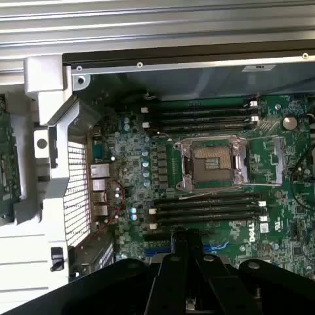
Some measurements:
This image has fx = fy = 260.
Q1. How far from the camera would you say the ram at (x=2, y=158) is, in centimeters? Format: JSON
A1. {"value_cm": 33}

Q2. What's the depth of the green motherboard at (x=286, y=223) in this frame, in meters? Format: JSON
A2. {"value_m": 0.35}

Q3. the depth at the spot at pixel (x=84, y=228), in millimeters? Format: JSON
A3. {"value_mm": 300}

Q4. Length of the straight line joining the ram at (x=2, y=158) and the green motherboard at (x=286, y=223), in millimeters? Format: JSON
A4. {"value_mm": 384}

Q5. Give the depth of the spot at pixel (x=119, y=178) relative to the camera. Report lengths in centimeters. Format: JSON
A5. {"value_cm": 36}

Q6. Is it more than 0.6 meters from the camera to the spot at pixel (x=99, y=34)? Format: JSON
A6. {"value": false}

